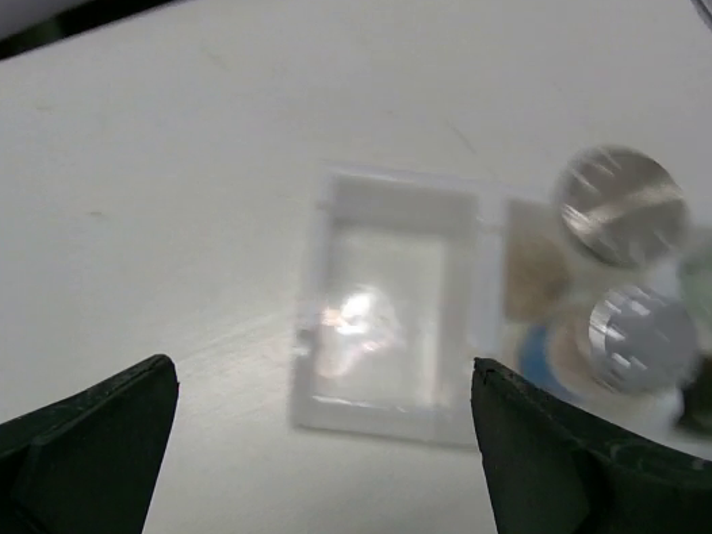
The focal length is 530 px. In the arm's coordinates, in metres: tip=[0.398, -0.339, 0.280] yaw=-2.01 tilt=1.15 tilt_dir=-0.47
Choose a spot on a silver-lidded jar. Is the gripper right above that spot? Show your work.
Silver-lidded jar: at (623, 208)
Spot straight below the gripper: (308, 422)
Offset right in the image: about 0.165 m
Offset up in the image: about 0.105 m
Image right, in the arm's axes = (cos(yaw), sin(yaw)) = (cos(-2.01), sin(-2.01)) = (-0.425, -0.905)
Image up, in the arm's axes = (-sin(yaw), cos(yaw)) = (0.905, -0.425)
Move = offset right * image right + offset up * image up = 0.165 * (-0.425, -0.905) + 0.105 * (0.905, -0.425) = (0.025, -0.194) m
New position = tip + move = (0.398, -0.339) + (0.025, -0.194) = (0.423, -0.533) m
Length of the move = sqrt(0.025^2 + (-0.194)^2) = 0.196 m
Lined up (within 0.02 m)? 0.196 >= 0.02, so no
